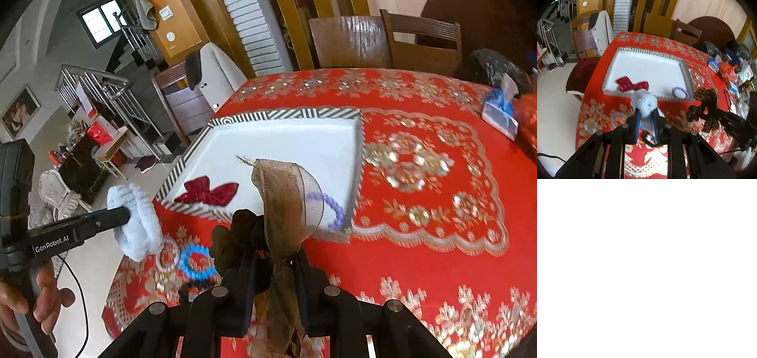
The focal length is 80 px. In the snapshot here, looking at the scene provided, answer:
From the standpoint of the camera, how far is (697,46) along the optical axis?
0.875m

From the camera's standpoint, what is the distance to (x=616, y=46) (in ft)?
1.317

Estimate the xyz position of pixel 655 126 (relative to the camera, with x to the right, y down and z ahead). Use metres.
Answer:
(0.011, 0.039, 0.083)

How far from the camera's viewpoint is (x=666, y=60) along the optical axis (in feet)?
1.322

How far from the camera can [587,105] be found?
224mm

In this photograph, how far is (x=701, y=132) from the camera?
0.252m

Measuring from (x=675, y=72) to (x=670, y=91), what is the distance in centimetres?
11.4

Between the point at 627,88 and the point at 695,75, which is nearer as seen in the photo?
the point at 627,88

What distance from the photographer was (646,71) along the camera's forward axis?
0.339 meters

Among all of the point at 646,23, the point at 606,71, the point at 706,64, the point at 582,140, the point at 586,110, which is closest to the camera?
the point at 582,140

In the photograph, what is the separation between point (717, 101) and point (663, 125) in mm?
172

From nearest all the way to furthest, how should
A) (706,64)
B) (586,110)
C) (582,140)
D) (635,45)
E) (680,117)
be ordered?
(582,140)
(586,110)
(680,117)
(635,45)
(706,64)

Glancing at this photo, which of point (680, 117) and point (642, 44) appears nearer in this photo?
point (680, 117)

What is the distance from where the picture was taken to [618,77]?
0.299 m

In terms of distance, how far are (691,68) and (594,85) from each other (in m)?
0.497

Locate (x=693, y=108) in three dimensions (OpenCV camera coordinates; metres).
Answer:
(0.109, 0.042, 0.170)

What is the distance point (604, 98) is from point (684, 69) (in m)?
0.369

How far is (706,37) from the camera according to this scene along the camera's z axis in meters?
0.763

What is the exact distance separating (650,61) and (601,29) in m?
0.649

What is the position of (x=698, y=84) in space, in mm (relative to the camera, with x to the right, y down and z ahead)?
(270, -30, 377)

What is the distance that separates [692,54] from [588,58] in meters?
1.019

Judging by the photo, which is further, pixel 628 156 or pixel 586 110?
pixel 586 110

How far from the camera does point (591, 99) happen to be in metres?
0.239
